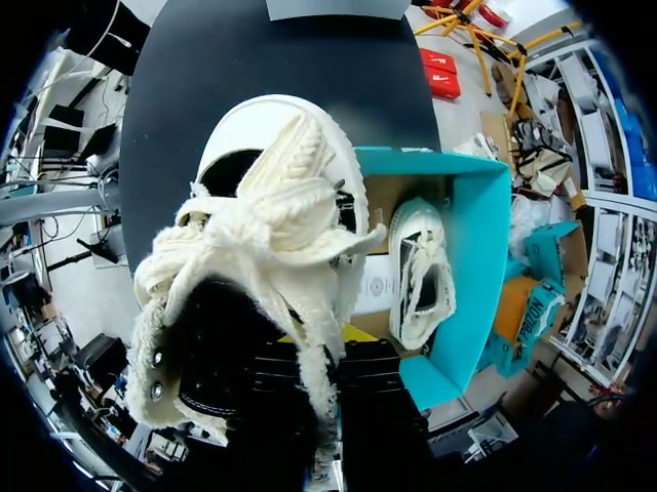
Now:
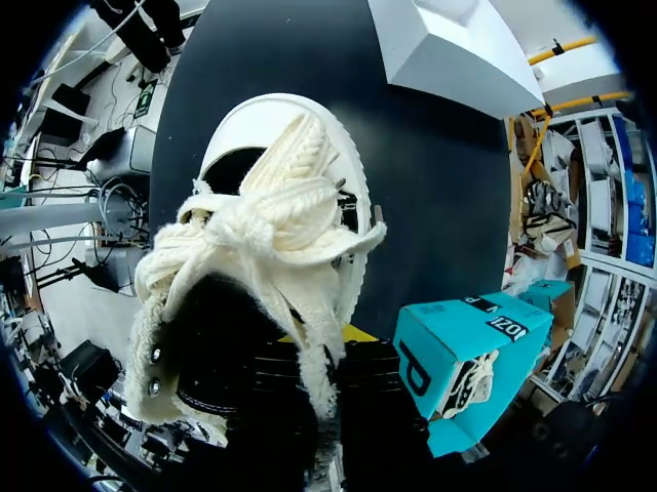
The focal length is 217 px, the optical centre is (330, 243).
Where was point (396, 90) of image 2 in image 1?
[279, 24]
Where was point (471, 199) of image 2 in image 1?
[362, 76]
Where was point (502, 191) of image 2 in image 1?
[409, 70]
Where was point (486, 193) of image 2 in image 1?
[383, 71]
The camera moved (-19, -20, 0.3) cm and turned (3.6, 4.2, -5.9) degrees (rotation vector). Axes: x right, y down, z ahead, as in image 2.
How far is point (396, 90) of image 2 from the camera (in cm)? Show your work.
Match in image 1: (279, 24)
Lens distortion: too large to triangulate
Estimated depth ≈ 28.0 cm
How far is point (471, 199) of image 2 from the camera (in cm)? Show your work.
Match in image 1: (362, 76)
Lens distortion: too large to triangulate
Estimated depth ≈ 32.6 cm
